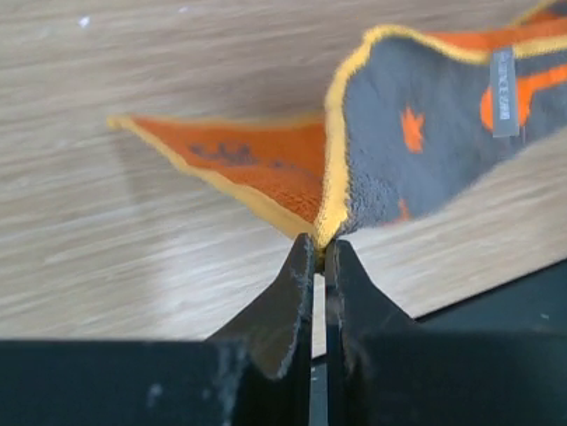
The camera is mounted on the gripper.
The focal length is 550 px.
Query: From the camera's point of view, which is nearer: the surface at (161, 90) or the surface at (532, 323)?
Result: The surface at (161, 90).
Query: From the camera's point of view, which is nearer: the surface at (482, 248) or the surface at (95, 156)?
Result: The surface at (95, 156).
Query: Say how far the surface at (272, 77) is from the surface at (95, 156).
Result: 13.4 centimetres.
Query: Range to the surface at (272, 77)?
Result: 40.4 centimetres.
